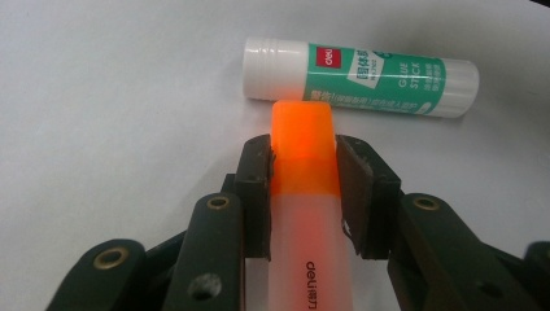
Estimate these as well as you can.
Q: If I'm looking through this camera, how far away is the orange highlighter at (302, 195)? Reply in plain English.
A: It's about 8.4 cm away.
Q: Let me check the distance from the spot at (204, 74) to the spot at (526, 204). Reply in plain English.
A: I'd say 15.3 cm.
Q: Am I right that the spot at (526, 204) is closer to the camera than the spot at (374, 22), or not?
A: yep
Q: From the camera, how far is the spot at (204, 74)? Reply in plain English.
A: About 13.9 cm.
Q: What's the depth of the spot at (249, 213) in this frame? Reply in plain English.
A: 7.6 cm or so.
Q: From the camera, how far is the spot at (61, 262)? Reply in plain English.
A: Estimated at 9.3 cm.
